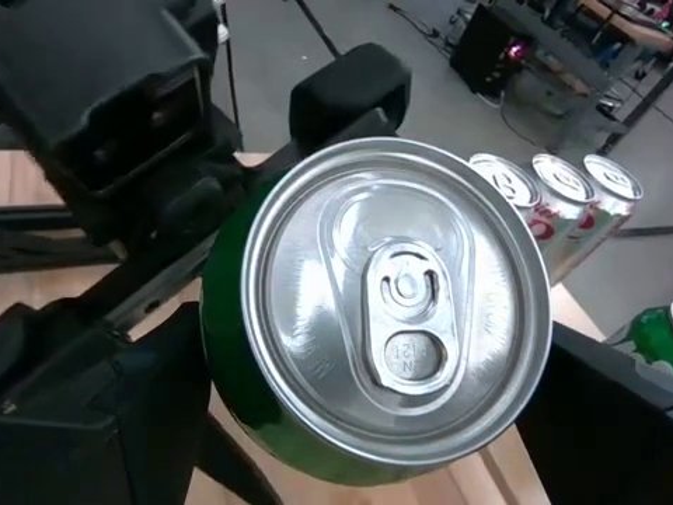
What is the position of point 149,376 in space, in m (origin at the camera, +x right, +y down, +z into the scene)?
(-0.028, 0.019, 0.068)

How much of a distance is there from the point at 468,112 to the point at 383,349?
10.483 feet

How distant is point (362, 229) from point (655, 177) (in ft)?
12.785

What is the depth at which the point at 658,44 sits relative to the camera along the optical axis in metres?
2.503

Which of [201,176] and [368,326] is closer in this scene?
[368,326]

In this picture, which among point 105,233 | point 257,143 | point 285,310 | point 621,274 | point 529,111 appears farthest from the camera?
point 529,111

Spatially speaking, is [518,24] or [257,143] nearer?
[257,143]

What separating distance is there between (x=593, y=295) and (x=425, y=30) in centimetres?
257.4

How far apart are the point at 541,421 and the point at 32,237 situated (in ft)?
1.633

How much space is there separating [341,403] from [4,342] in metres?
0.113

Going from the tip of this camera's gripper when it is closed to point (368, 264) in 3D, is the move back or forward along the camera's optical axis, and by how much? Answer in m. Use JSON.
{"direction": "back", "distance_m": 0.038}

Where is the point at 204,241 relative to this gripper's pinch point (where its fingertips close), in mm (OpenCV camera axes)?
(-54, -21, 50)

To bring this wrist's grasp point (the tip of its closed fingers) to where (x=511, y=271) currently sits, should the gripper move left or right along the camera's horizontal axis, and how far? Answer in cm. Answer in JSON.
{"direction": "right", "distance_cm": 2.3}

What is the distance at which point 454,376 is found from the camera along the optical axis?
7.2 centimetres

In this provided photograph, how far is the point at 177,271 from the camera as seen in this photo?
15.8cm

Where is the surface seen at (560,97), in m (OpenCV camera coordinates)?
(1.568, -1.088, 3.204)

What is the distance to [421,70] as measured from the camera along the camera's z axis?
10.541ft

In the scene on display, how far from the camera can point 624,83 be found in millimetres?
3057

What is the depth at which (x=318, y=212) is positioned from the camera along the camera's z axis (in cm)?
7.2

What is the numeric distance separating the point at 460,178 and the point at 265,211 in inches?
1.37

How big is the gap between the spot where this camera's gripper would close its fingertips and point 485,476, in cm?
27.2

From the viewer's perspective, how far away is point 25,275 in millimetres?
442

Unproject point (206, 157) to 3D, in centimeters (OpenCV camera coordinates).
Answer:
(-4.5, -3.3, 15.6)

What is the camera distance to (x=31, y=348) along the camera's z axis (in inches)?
5.08

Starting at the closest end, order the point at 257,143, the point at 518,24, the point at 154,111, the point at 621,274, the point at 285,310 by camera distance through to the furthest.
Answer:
the point at 285,310 < the point at 154,111 < the point at 257,143 < the point at 621,274 < the point at 518,24

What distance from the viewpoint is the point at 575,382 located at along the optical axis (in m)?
0.077

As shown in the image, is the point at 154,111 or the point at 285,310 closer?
the point at 285,310
